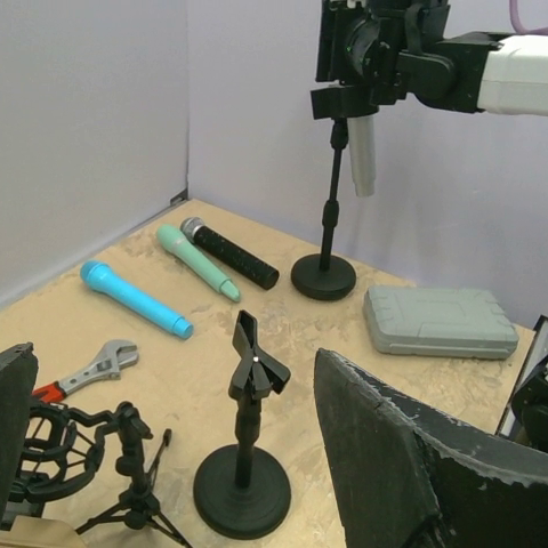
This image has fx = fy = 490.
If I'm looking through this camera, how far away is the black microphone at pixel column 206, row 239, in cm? The black microphone at pixel column 206, row 239 sits about 91.8 centimeters away.
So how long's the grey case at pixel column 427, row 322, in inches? I'd say 8.0 inches.
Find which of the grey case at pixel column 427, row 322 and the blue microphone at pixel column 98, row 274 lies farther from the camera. The farther one is the blue microphone.
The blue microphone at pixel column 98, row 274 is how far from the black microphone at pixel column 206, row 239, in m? Approximately 0.215 meters.
